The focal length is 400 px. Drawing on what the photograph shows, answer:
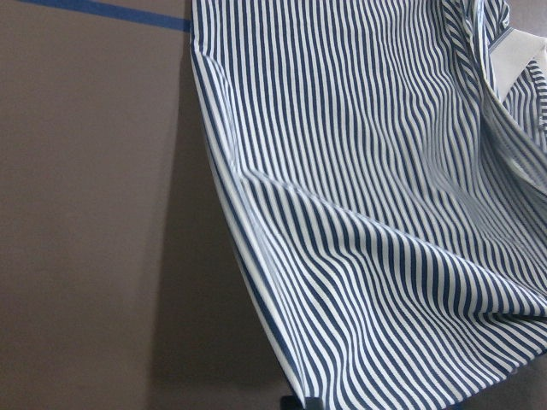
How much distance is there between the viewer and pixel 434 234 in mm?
283

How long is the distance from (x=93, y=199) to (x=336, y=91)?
0.184m

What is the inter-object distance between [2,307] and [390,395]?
0.674 feet

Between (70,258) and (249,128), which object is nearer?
(70,258)

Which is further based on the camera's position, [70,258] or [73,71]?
[73,71]

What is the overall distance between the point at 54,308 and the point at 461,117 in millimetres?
319

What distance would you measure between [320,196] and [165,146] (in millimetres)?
104

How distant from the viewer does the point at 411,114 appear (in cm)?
31.2

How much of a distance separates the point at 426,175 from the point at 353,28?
0.133 metres

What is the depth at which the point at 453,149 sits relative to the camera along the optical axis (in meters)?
0.316

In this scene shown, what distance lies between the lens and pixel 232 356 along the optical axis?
0.231 meters

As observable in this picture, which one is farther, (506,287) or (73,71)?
(506,287)

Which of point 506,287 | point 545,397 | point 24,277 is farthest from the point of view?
point 545,397

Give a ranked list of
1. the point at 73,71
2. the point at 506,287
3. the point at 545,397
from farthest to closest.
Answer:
the point at 545,397 > the point at 506,287 > the point at 73,71

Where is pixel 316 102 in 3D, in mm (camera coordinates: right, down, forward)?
(31, -76, 288)

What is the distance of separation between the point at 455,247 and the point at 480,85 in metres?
0.144

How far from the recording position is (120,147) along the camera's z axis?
23.7cm

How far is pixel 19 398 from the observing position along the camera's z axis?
0.626 feet

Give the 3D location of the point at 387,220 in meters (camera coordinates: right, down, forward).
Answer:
(0.078, 0.009, 0.273)

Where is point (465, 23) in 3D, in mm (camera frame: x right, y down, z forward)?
(170, -164, 352)

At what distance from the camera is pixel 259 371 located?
23.4 centimetres

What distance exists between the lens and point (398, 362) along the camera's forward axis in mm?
226

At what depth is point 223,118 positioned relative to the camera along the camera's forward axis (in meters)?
0.242
